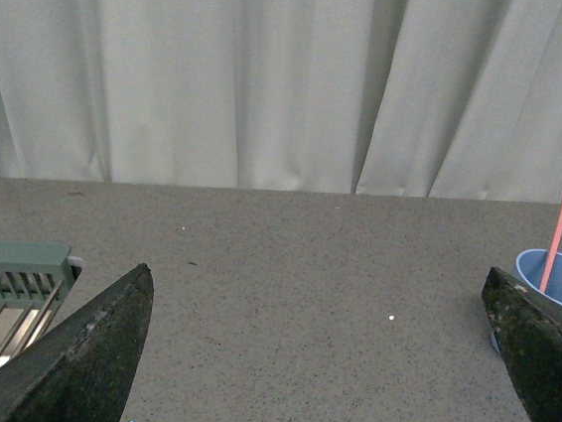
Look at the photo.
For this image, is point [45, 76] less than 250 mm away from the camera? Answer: no
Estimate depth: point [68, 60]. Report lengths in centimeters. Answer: 54.4 cm, roughly.
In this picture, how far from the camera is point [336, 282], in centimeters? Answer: I'd say 49.3 cm.
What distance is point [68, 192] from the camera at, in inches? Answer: Depth: 24.5 in.
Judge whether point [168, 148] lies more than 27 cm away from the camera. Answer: yes
